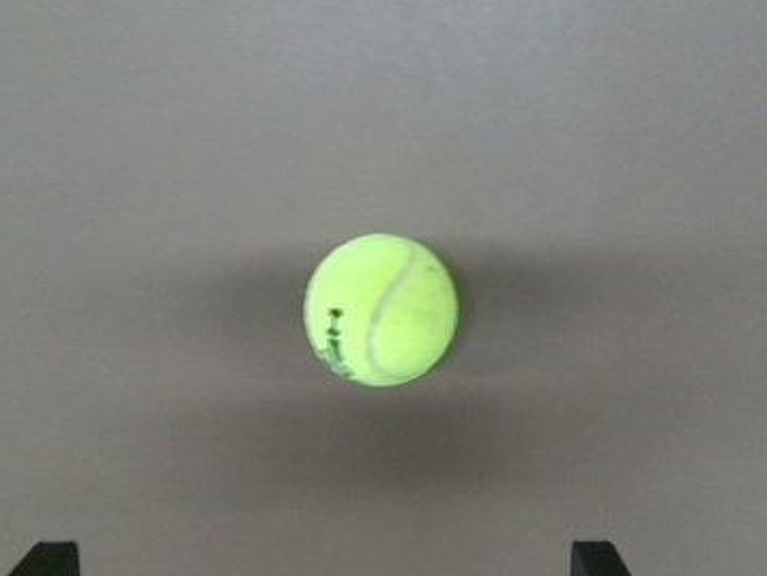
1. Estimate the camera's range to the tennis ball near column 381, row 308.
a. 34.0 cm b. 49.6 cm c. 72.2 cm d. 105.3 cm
a. 34.0 cm
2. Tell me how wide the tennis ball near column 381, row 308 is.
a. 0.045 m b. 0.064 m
b. 0.064 m
